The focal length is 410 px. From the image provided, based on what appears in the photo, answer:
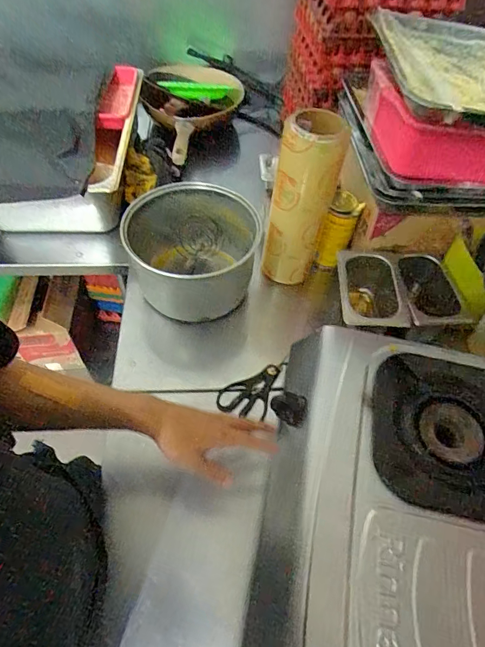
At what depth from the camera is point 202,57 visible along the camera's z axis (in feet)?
3.979

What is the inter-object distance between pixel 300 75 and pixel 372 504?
0.990 metres

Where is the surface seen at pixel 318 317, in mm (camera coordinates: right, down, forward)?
(155, -12, 831)

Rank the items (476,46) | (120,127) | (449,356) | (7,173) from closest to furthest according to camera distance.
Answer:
(449,356) → (476,46) → (7,173) → (120,127)

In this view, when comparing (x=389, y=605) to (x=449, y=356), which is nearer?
(x=389, y=605)

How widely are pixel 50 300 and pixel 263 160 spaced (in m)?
0.794

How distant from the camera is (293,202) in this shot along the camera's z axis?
0.694m

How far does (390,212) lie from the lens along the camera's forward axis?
0.707 meters

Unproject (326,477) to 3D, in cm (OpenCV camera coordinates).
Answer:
(11.0, 20.2, 53.3)

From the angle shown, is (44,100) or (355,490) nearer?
(355,490)

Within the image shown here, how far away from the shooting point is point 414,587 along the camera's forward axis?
437mm

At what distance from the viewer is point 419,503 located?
49.6 centimetres

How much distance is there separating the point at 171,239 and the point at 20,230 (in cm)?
33.4

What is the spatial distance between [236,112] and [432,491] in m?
1.132

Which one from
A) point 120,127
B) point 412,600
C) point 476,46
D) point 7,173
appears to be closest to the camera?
point 412,600

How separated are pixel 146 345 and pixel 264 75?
91.9 centimetres

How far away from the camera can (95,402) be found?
1.506ft

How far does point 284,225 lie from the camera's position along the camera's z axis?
0.738 m

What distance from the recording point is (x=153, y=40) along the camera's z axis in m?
1.229

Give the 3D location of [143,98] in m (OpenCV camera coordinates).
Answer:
(-0.262, -0.595, 1.074)

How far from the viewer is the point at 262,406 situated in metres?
0.685

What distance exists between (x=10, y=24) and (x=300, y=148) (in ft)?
3.062
